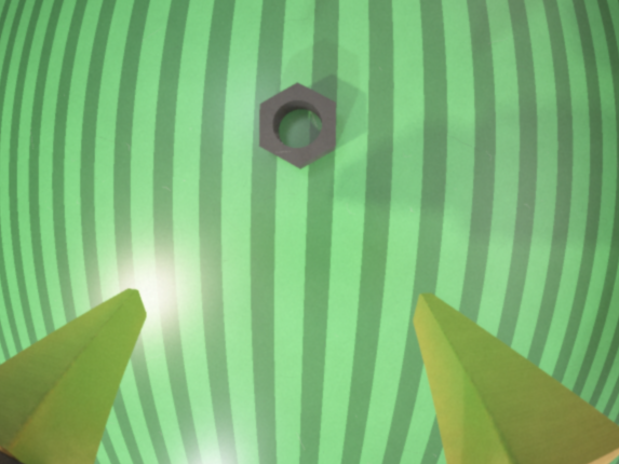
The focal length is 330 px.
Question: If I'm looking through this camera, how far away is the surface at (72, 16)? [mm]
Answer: 145

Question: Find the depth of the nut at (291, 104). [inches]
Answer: 5.3

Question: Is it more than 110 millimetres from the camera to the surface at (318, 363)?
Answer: Yes.

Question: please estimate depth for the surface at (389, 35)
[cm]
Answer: 13.9

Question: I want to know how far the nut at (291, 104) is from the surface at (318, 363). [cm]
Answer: 12.9

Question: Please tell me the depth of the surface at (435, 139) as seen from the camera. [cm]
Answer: 14.5

